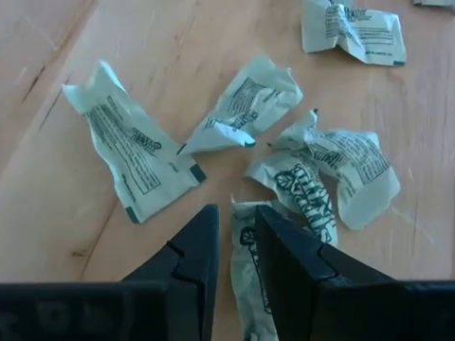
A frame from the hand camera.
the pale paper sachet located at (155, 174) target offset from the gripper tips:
left 0.033 metres, then up 0.013 metres, then forward 0.013 metres
